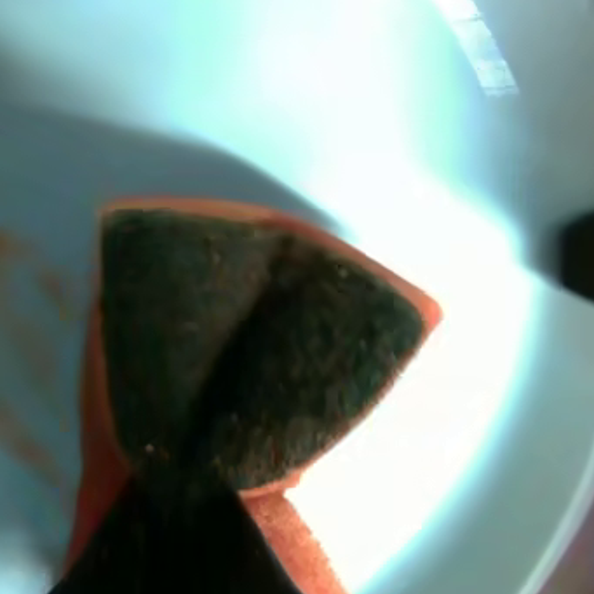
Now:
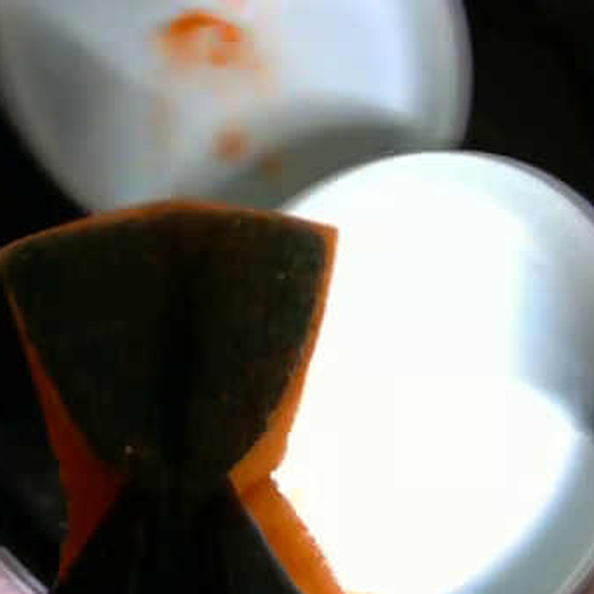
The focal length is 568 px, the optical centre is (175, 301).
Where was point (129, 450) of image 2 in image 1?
on the gripper
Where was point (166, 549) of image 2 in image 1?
on the gripper
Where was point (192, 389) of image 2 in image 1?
on the gripper
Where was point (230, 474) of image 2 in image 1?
on the gripper
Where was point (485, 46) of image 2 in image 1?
out of view
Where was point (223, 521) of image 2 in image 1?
on the gripper
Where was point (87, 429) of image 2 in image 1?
on the gripper
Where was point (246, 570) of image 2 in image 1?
on the gripper
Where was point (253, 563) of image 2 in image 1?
on the gripper
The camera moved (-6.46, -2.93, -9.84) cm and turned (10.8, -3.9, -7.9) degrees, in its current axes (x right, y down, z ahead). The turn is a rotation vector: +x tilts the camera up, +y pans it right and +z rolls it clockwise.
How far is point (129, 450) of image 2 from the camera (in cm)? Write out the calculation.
In image 1: it moves with the camera, so can't triangulate
Depth by eye: about 7.9 cm
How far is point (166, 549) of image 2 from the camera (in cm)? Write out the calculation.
In image 1: it moves with the camera, so can't triangulate
Depth by eye: about 7.4 cm
